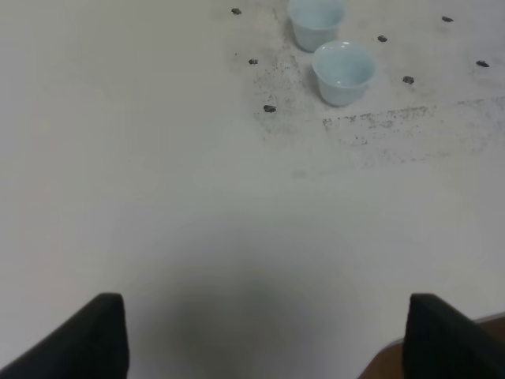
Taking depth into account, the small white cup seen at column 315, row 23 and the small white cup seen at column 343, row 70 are 6.9 centimeters apart.
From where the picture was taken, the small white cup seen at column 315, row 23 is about 46.8 centimeters away.
